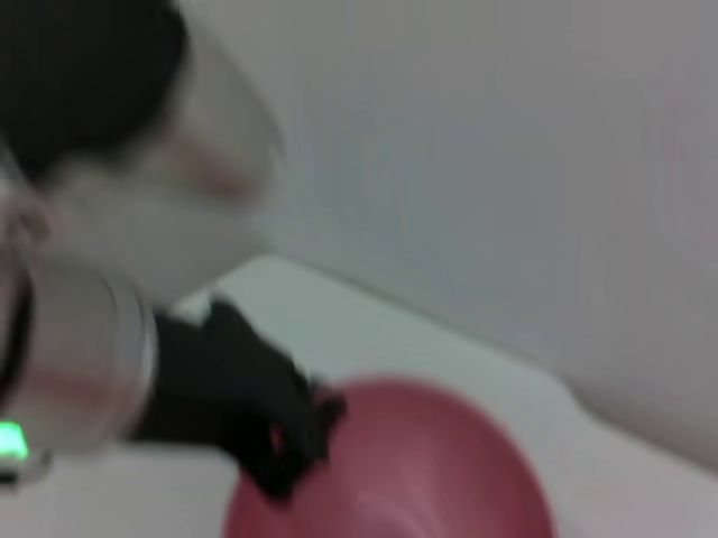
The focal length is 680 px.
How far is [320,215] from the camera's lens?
2.207 ft

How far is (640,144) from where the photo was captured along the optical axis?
0.40 m

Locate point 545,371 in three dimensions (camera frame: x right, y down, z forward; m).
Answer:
(0.142, 0.080, 0.541)

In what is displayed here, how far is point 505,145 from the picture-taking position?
0.47 metres

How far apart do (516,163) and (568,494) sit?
22.4cm

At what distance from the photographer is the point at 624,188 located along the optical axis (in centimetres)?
41.9

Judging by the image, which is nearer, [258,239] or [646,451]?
[646,451]

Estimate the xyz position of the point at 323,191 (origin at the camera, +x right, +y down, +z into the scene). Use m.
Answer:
(-0.041, -0.076, 0.650)

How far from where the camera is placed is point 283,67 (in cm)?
60.7

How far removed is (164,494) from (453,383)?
0.763 feet

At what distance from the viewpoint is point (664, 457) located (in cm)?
46.4

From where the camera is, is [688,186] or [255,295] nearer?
[688,186]

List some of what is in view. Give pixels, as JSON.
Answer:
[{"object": "bowl", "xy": [426, 472]}]

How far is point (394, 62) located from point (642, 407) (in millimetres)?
308

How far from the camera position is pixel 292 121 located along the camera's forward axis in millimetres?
634

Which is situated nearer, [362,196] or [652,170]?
[652,170]

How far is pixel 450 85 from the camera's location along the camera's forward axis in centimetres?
48.0

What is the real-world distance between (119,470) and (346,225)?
28.8 cm
